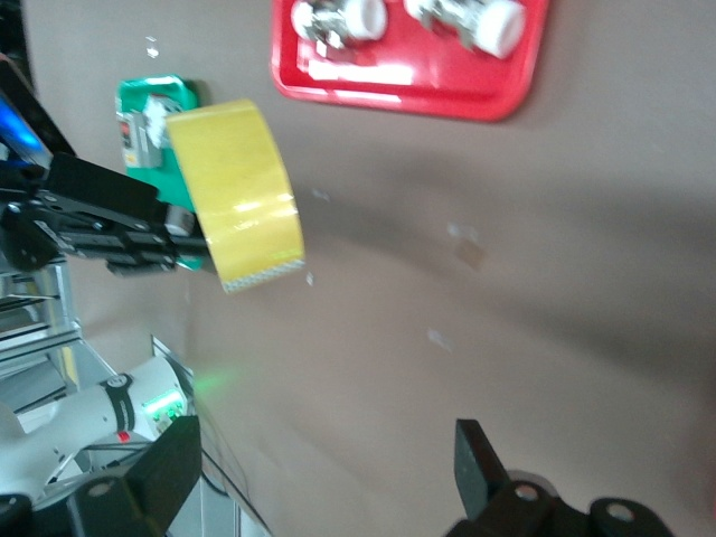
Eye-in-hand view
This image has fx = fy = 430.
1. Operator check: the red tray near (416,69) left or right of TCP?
The answer is right.
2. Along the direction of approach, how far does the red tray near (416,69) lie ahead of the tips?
310 mm forward.
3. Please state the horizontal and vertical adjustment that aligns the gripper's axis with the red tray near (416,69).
Move 72 mm right and 232 mm up.
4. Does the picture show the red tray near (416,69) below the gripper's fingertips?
No.
